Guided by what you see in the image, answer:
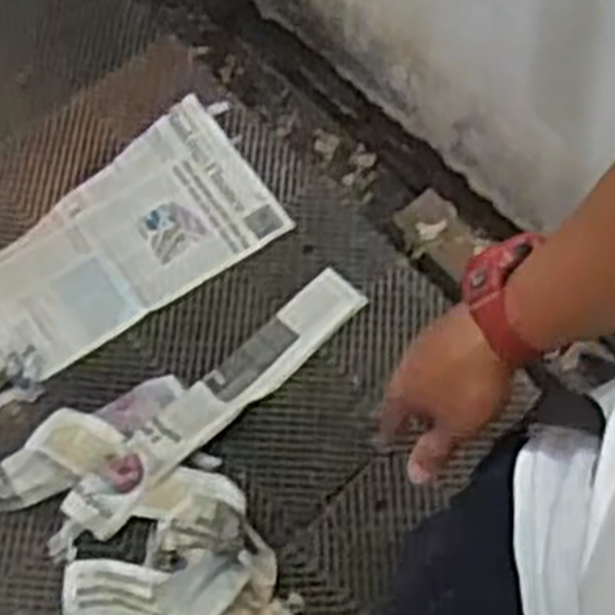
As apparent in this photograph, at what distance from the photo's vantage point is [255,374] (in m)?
1.614

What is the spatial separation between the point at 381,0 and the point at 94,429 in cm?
77.7

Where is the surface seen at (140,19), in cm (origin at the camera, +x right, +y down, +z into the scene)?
(-34.8, -59.8, 220.8)

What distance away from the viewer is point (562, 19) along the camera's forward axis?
1.284 meters

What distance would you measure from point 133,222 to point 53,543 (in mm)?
522

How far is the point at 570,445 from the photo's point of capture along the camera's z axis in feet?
2.037

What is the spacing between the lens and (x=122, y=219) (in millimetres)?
1733

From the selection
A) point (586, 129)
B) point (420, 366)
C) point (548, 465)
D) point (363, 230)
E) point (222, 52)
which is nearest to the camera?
point (548, 465)

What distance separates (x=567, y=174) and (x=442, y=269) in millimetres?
384

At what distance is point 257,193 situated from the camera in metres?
1.755

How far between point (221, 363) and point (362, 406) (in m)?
0.223

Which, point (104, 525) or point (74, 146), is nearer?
point (104, 525)

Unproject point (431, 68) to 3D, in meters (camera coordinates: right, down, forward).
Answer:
(0.189, -0.369, 1.650)

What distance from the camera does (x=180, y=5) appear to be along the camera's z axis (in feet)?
7.226

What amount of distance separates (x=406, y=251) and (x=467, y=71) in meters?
0.430

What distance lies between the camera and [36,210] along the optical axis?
6.084ft

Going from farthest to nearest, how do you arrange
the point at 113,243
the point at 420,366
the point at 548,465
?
the point at 113,243 > the point at 420,366 > the point at 548,465

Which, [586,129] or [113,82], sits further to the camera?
[113,82]

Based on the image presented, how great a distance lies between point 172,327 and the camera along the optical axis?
165.1cm

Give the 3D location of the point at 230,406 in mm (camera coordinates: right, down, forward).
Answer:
(-113, 143, 1574)

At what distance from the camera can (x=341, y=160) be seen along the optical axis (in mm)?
1984

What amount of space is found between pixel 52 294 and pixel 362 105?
0.703m

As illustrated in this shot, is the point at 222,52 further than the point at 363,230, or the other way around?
the point at 222,52
